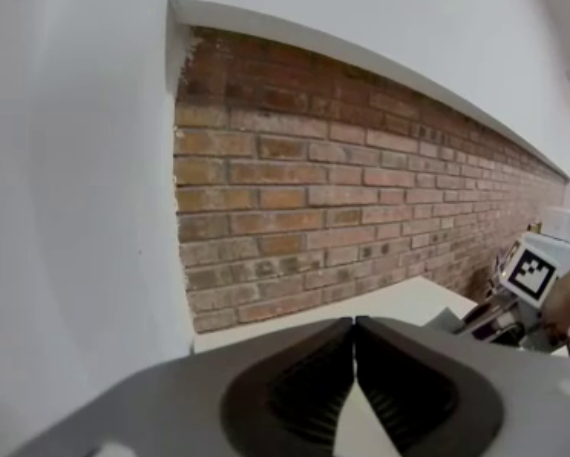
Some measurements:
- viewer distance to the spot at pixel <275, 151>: 530 mm
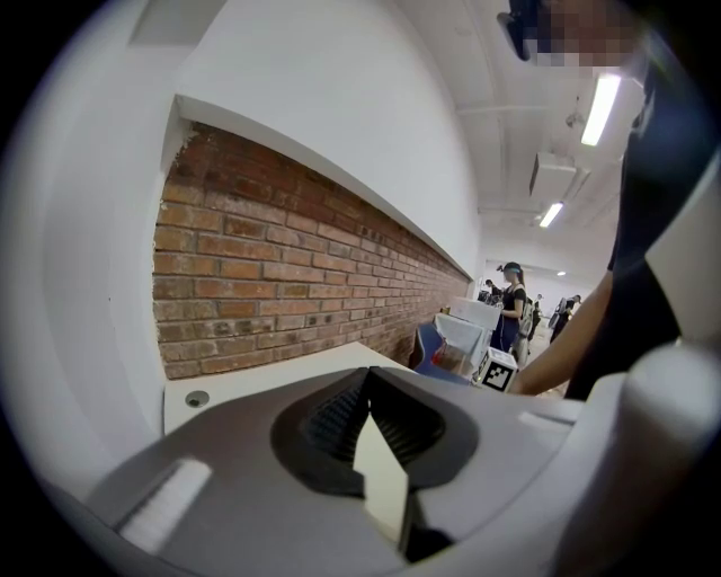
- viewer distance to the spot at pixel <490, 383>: 266 mm
